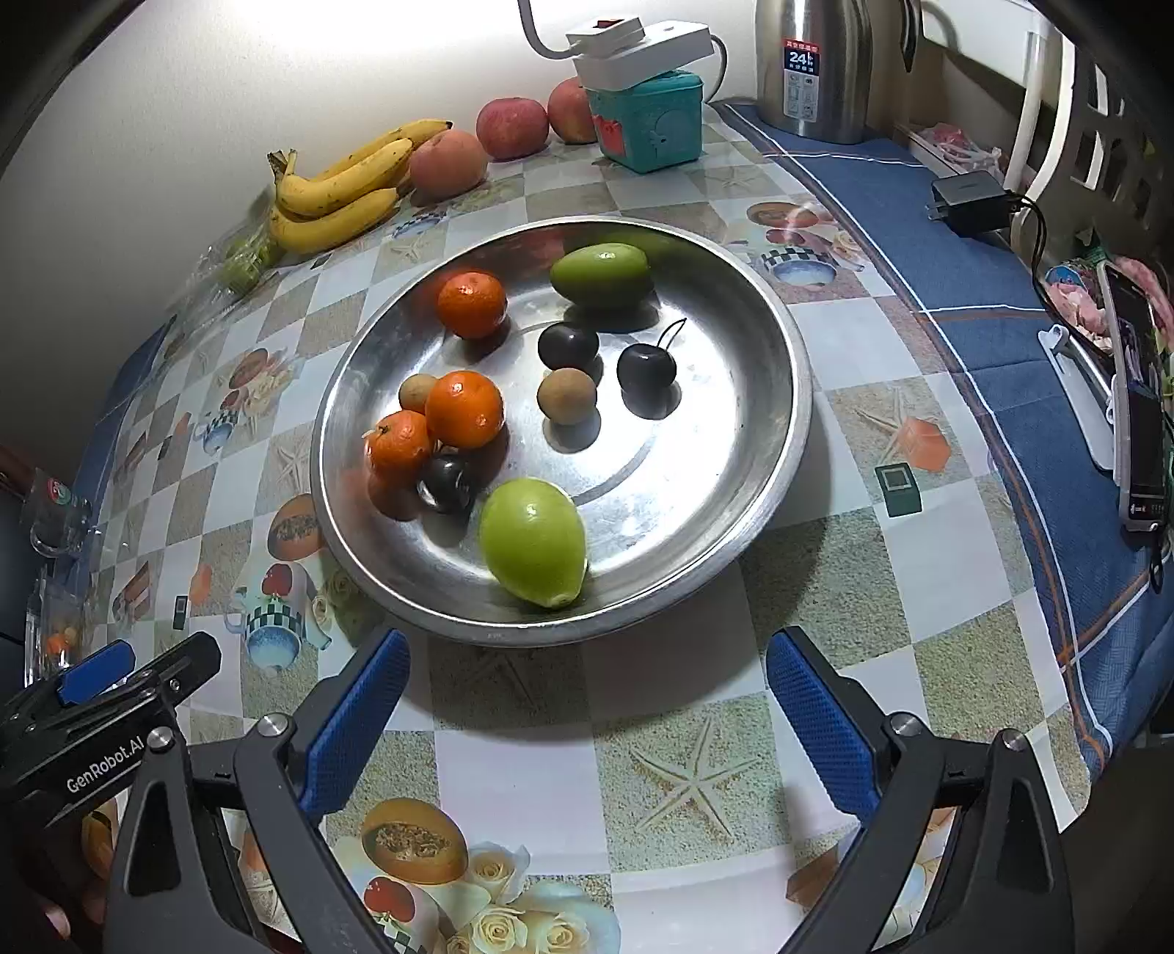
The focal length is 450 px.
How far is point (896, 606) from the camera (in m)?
0.150
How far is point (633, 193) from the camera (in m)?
0.286
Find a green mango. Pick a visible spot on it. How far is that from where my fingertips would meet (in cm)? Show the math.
Where the fingertips would meet: pixel (588, 629), depth ≈ 12.9 cm
Green mango: pixel (535, 541), depth ≈ 14.9 cm
Ahead = object depth - fingertip depth = 14.9 - 12.9 = 2.0 cm
Right of the fingertips ≈ -1.7 cm
Down from the fingertips ≈ -2.4 cm
Straight-line distance = √(ahead² + right² + down²) = √(2.0² + (-1.7)² + (-2.4)²) = 3.6 cm
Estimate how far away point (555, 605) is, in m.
0.158
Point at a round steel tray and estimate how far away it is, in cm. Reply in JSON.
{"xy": [777, 470], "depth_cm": 15.0}
